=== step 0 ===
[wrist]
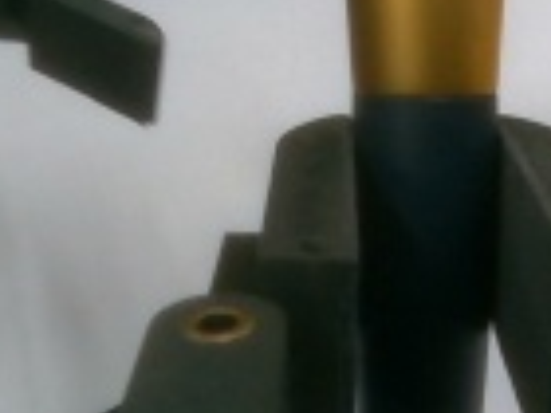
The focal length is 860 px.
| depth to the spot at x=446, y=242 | 8.6 cm. |
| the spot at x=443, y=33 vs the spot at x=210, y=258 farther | The spot at x=210, y=258. |
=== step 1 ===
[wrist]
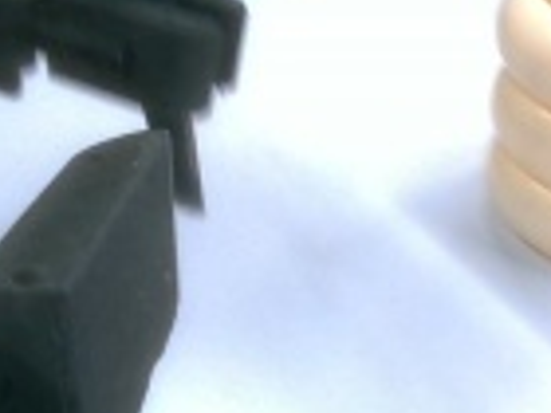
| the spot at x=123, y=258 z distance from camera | 8.2 cm. |
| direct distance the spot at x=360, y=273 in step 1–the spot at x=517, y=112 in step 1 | 8.6 cm. |
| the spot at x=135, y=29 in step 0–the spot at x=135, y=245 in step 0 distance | 13.9 cm. |
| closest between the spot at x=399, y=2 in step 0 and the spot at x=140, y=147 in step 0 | The spot at x=399, y=2 in step 0. |
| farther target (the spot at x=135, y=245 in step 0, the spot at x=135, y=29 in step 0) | The spot at x=135, y=245 in step 0. |
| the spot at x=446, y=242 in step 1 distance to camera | 34.4 cm. |
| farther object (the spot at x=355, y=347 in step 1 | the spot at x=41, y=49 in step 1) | The spot at x=355, y=347 in step 1. |
